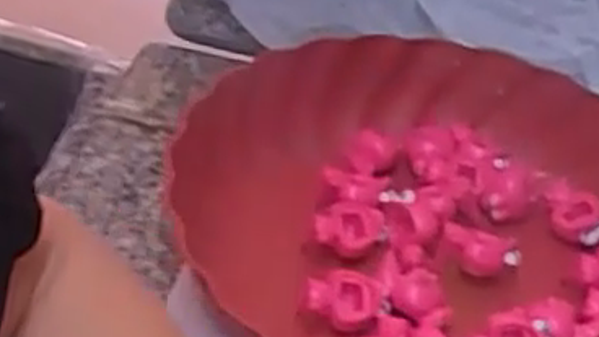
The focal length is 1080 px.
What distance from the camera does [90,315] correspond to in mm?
323

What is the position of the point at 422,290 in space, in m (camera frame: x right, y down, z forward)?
(0.053, 0.053, 0.471)

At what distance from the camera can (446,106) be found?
22.98 inches

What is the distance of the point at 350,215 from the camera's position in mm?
505

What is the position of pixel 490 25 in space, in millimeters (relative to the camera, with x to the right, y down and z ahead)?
(106, -80, 607)

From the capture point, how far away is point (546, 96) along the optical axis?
57.2cm

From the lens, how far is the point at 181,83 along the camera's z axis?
619 mm

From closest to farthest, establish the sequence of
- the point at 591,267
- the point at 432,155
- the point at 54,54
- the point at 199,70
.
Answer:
the point at 591,267, the point at 432,155, the point at 199,70, the point at 54,54

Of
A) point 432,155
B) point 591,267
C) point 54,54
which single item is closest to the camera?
point 591,267

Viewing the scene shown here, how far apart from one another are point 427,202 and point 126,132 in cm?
17.2

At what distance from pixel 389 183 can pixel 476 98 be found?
84 millimetres

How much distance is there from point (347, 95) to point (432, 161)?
6.2cm

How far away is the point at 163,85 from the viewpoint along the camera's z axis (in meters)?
0.615

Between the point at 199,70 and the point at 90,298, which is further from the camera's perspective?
the point at 199,70

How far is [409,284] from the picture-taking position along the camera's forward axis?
1.548 ft

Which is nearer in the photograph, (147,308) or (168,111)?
(147,308)

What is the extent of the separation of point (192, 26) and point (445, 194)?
0.736 ft

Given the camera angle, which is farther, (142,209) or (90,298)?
(142,209)

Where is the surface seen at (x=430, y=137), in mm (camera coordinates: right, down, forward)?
(67, -16, 558)

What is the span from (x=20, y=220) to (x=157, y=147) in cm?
26.9

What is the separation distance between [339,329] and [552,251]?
12.7 centimetres

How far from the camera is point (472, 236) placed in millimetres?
499

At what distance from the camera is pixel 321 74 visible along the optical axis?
22.52 inches
